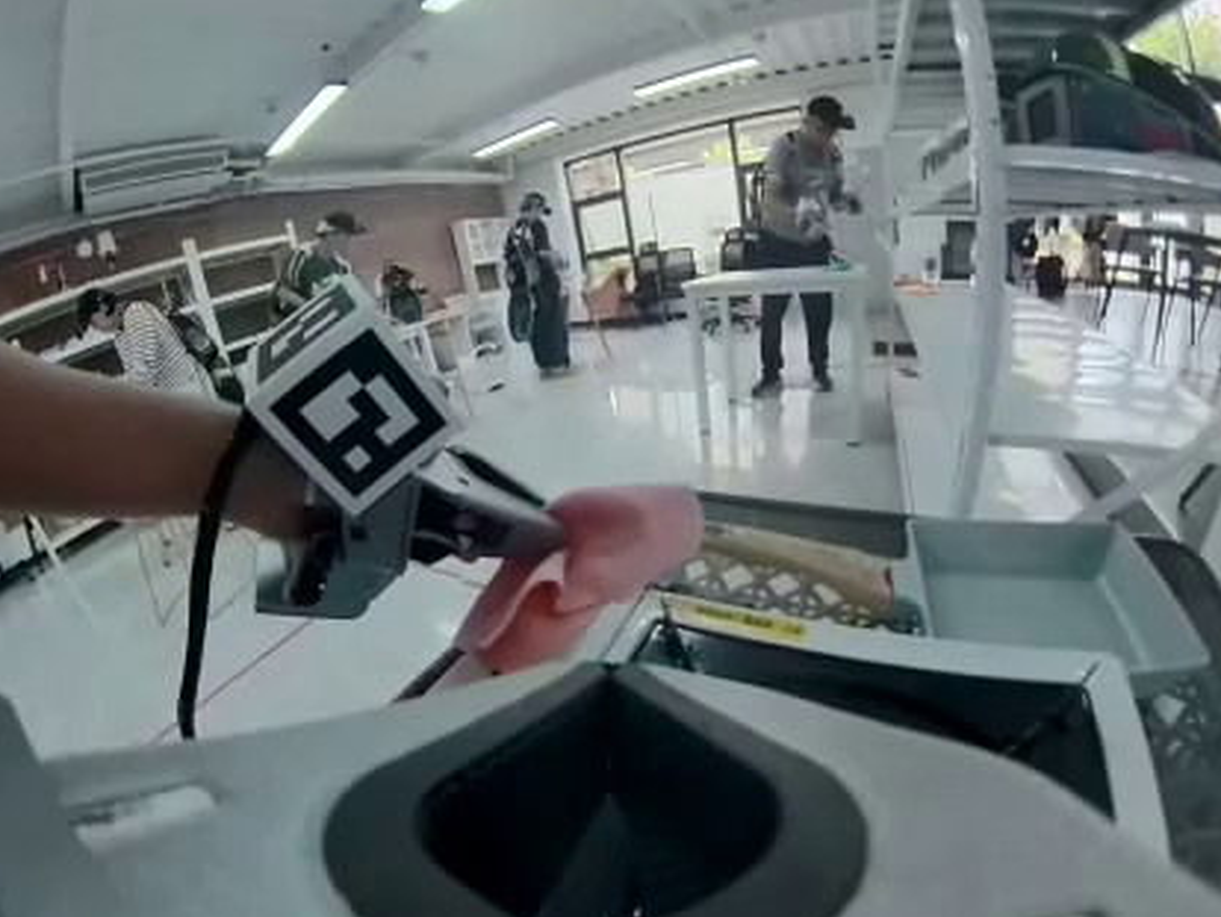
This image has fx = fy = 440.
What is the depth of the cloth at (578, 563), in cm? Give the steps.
True span ≈ 16.2 cm
Edges: (466, 649), (677, 488)
Span in the image = √((677 - 466)² + (649 - 488)²) = 265 px
Distance from the camera = focal length · true span / span in the image = 440 · 16.2 / 265 = 26.9 cm
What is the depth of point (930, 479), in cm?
126.5
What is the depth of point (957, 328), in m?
1.150
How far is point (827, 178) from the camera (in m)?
2.038
